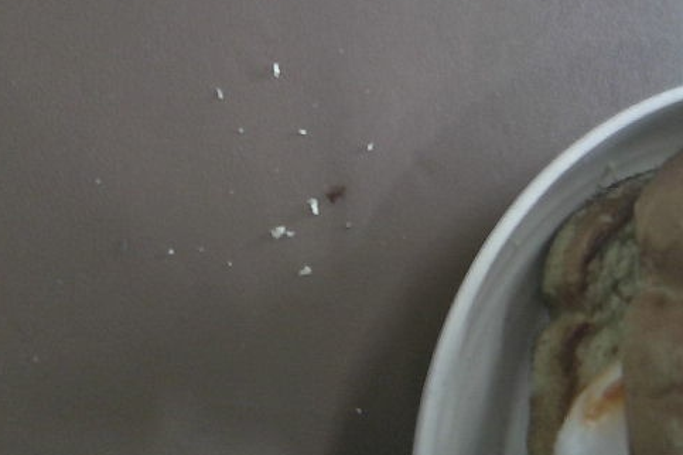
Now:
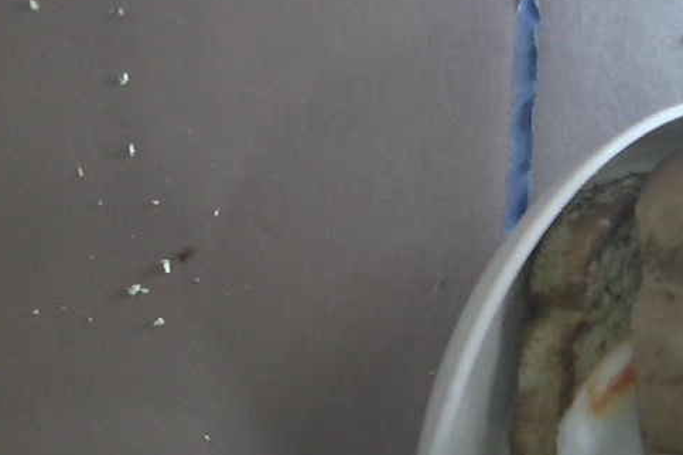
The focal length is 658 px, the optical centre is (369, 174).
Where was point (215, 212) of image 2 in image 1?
[369, 146]
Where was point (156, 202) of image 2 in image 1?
[303, 132]
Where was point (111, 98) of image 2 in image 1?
[253, 9]
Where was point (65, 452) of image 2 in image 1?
[200, 417]
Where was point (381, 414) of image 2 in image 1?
hidden
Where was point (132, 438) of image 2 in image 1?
[273, 406]
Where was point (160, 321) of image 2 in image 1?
[307, 270]
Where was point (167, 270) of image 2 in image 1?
[315, 211]
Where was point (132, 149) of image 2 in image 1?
[276, 69]
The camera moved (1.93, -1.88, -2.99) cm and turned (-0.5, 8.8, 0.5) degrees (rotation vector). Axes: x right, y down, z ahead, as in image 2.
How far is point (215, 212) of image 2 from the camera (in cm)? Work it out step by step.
Match in image 1: (369, 146)
Lens distortion: small
Without the rotation = (369, 146) rotated by (0.5, -8.8, -0.5) degrees = (267, 140)
Disparity in y = 140 - 212 = -72 px
Pixels from centre = 140 - 174 = -34 px
Depth = (focal length × move down - pixels from centre × move ahead) / disparity = (658 × (-1.88) - (-34) × (-2.99)) / (-72) = (-1237.04 - 101.66) / (-72) = -1338.7 / (-72) = 18.6 cm
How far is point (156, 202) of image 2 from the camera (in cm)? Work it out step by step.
Match in image 1: (303, 132)
Lens distortion: small
Without the rotation = (303, 132) rotated by (0.5, -8.8, -0.5) degrees = (198, 126)
Disparity in y = 126 - 202 = -76 px
Pixels from centre = 126 - 174 = -48 px
Depth = (focal length × move down - pixels from centre × move ahead) / disparity = (658 × (-1.88) - (-48) × (-2.99)) / (-76) = (-1237.04 - 143.52) / (-76) = -1380.56 / (-76) = 18.2 cm
